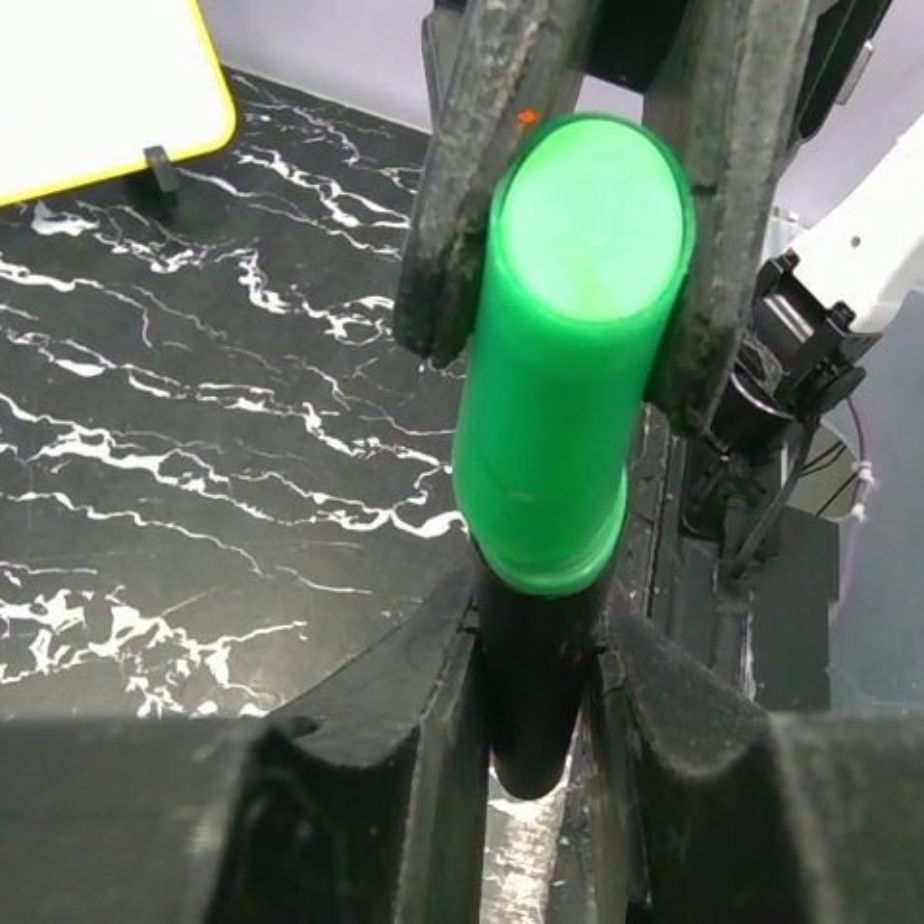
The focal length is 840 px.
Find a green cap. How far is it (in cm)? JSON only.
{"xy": [590, 249], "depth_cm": 6.0}
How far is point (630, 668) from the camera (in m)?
0.092
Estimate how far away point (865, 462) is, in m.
0.623
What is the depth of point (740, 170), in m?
0.063
